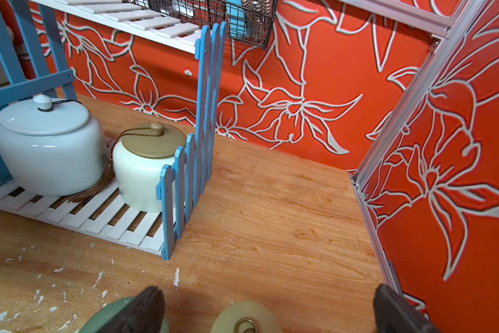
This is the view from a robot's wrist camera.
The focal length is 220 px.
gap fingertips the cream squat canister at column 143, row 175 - 314 millimeters.
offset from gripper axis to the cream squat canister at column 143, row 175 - Left by 194 millimeters, then down by 67 millimeters.
